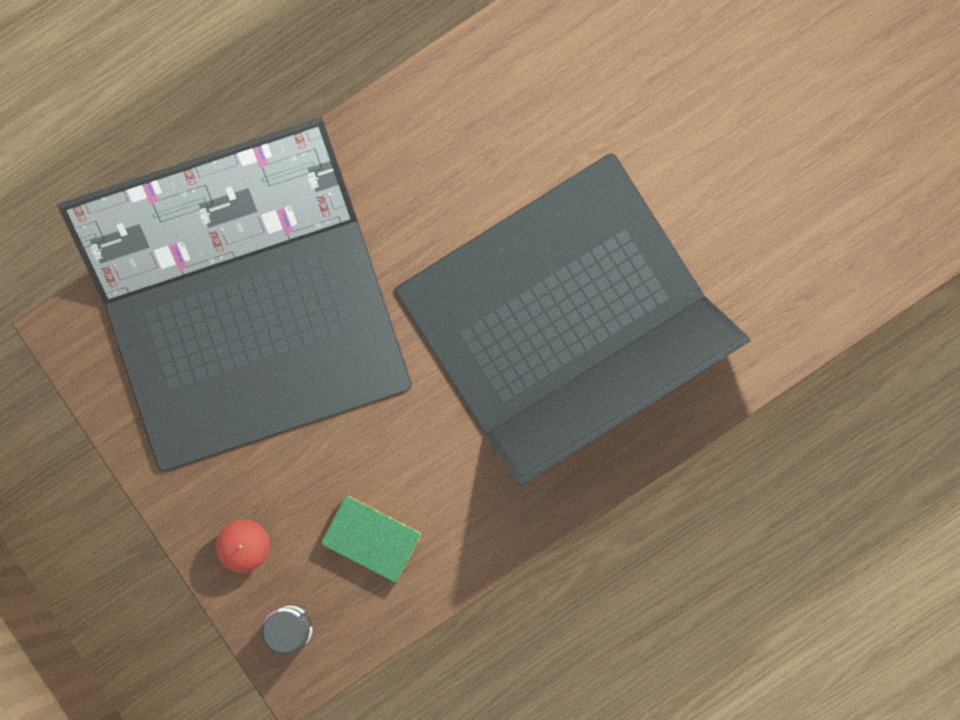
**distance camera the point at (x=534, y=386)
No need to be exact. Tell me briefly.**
Around 4.2 meters.

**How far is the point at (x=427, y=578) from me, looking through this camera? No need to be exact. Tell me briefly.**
Estimated at 4.2 meters.

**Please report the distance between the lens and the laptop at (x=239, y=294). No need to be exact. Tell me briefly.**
4.2 meters.

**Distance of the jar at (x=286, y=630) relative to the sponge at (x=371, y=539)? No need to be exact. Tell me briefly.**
About 0.2 meters, straight-line.

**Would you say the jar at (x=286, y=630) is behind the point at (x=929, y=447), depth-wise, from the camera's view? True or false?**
false

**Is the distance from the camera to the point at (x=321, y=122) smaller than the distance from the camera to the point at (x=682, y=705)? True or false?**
true

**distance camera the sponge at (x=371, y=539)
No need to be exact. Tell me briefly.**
Roughly 4.2 meters from the viewpoint.

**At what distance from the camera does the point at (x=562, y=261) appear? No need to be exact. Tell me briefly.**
4.2 meters or so.

